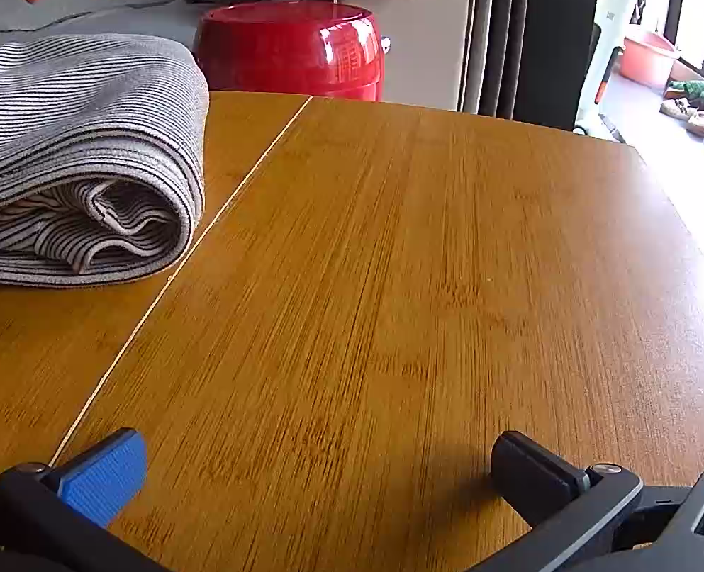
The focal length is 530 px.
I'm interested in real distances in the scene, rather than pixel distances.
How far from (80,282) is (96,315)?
2.1 centimetres

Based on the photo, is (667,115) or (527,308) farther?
(667,115)

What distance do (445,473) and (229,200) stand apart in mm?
183

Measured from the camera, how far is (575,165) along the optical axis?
1.089 feet

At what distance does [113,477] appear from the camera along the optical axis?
0.345 feet

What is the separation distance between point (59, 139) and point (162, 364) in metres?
0.100

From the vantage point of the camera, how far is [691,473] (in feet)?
0.481

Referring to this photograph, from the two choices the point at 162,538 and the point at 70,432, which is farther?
the point at 70,432

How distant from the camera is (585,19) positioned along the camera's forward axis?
46.97 inches

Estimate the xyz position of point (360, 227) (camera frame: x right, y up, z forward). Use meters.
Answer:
(0.004, 0.028, 0.253)

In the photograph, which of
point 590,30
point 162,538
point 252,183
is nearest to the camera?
point 162,538

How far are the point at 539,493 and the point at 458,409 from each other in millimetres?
64

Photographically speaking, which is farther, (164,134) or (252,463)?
(164,134)

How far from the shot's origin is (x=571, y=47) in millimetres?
1239

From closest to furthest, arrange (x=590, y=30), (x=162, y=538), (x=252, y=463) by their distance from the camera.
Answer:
(x=162, y=538) < (x=252, y=463) < (x=590, y=30)

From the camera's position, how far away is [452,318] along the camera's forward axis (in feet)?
0.669

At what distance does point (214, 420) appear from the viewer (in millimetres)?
160

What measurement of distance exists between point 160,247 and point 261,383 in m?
0.076

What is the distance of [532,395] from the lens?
0.174m

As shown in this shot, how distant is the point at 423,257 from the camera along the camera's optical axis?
235 millimetres

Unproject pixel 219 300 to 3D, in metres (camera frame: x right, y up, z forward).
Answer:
(-0.053, -0.005, 0.206)

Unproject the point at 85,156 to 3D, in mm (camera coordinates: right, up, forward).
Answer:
(-101, 51, 181)

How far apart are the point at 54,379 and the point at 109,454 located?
8.1 cm
